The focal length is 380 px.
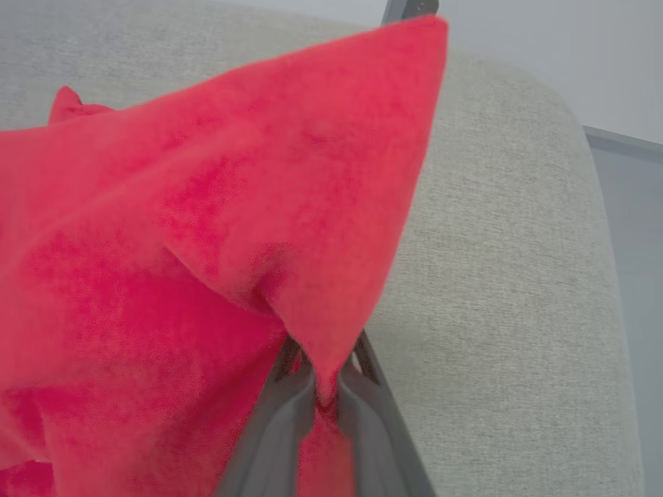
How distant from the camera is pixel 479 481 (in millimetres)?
191

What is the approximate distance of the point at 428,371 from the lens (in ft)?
0.692

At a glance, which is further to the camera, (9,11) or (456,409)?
(9,11)

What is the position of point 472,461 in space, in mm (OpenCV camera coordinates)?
(76, 115, 194)

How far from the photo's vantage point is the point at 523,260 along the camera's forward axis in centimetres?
25.1

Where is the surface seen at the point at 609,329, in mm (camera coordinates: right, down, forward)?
(180, 52, 242)

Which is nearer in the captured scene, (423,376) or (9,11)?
(423,376)

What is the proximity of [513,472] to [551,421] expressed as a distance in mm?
39

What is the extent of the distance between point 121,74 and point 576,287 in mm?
336

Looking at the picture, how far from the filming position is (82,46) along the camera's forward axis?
0.272m

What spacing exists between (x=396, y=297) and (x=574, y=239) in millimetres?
131

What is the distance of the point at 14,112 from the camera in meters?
0.234

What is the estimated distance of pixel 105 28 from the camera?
0.912 ft

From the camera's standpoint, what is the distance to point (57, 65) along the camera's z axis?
25.9cm

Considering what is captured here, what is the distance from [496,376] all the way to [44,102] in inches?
12.80

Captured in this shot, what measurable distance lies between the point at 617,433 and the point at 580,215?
138 millimetres

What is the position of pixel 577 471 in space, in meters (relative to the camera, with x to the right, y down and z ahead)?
(0.138, 0.125, 0.200)

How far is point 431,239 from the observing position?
0.246 meters

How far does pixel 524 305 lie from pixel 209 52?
27.4cm

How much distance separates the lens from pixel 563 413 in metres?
0.214
